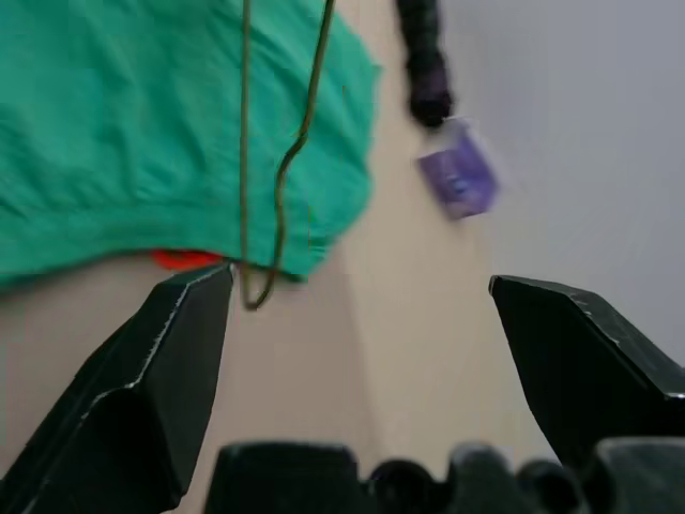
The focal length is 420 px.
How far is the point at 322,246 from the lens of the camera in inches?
14.85

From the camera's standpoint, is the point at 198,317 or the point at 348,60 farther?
the point at 348,60

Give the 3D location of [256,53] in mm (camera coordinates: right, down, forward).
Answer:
(-70, -170, 351)

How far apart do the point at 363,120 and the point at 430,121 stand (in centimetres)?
17.0

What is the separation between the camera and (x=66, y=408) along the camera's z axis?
0.054m

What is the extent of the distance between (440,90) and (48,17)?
1.588 ft

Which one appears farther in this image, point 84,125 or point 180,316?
point 84,125

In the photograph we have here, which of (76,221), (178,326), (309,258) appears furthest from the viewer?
(309,258)

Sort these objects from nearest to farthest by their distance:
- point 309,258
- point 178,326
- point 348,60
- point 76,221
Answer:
point 178,326 → point 76,221 → point 309,258 → point 348,60

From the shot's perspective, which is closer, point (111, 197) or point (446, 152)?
point (111, 197)

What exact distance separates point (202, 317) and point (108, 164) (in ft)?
0.603

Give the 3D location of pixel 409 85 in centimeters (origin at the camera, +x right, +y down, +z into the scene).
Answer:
(10.0, -24.4, 60.3)

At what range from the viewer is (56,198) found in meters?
0.194

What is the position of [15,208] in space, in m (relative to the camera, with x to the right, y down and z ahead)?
(-0.140, -0.020, 0.180)

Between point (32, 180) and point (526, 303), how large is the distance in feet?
0.688

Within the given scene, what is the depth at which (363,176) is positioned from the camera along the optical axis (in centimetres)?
44.8

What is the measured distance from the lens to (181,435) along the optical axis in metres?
0.067

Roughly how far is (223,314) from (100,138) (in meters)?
0.182

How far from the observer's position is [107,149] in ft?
0.738

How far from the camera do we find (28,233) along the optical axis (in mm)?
181

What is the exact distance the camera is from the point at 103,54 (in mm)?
244

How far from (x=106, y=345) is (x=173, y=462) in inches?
0.82

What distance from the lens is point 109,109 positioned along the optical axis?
0.774 feet
